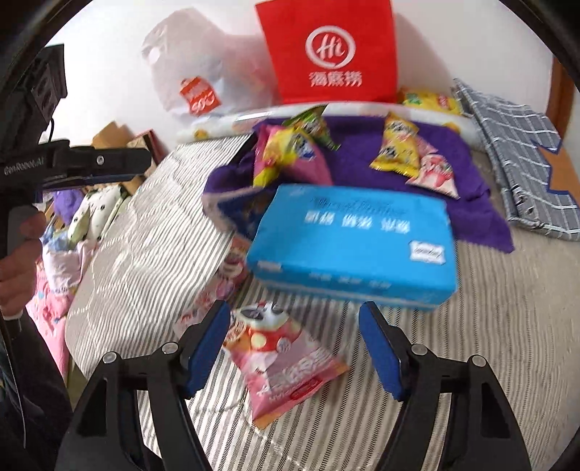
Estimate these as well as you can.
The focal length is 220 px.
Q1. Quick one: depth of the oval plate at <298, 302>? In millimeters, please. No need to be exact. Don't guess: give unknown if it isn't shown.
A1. unknown

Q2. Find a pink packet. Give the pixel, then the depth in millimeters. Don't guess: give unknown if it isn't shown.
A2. <286, 362>, 124 millimetres

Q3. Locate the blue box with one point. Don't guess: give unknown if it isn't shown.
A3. <353, 243>

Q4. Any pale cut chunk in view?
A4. No.

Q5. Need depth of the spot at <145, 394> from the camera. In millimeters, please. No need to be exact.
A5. ~155 millimetres.

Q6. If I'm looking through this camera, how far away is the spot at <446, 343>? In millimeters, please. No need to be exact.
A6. ~141 millimetres.

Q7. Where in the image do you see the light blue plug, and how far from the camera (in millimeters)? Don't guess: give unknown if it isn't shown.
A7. unknown

